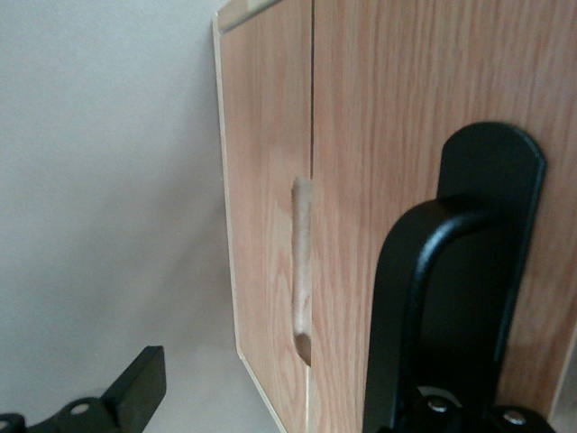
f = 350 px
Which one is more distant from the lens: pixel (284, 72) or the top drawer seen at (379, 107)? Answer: I think pixel (284, 72).
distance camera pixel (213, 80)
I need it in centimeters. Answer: It's roughly 29.8 cm from the lens.
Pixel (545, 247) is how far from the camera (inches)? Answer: 3.6 in, roughly.
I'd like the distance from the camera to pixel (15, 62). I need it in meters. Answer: I'd estimate 0.237 m.
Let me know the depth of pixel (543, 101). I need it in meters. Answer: It's about 0.087 m away.
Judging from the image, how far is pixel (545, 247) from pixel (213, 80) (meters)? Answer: The distance is about 0.277 m.
